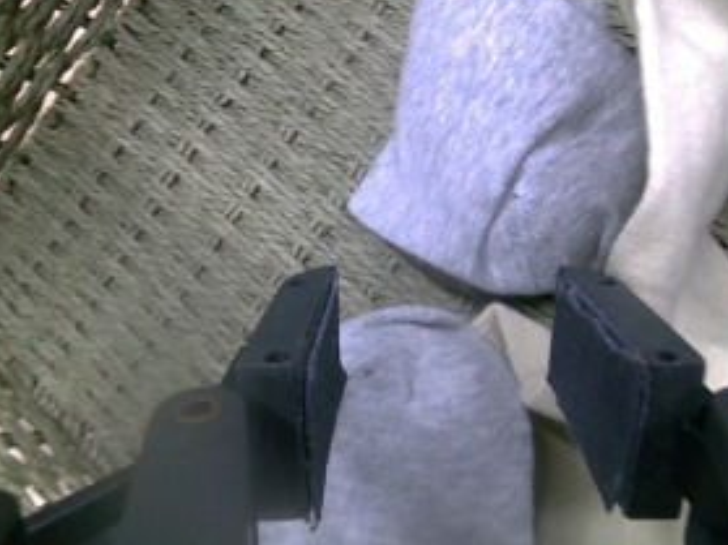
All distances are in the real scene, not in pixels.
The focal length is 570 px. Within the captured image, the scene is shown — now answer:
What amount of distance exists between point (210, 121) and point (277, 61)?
3.1 centimetres

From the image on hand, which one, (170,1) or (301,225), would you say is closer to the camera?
(301,225)

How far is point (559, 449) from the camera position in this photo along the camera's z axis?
138 mm

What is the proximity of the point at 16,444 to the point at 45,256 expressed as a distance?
6.8cm

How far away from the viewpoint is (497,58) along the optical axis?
0.14 meters

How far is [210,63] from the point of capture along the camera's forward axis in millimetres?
199

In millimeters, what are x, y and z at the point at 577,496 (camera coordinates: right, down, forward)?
(54, 57, 140)

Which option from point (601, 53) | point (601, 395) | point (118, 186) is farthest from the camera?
point (118, 186)

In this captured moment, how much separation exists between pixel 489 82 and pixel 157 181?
118 mm

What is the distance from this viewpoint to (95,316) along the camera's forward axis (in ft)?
0.66

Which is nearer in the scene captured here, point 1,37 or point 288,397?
point 288,397

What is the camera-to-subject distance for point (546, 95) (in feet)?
0.45

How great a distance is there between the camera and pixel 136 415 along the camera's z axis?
0.19 metres

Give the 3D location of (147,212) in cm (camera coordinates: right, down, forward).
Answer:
(-7.3, -2.0, 19.8)

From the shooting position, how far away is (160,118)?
202 millimetres

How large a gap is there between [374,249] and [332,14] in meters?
0.08

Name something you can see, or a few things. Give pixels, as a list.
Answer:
- grey sock (421,473)
- cream sock (703,220)

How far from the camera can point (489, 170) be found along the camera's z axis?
0.14 m
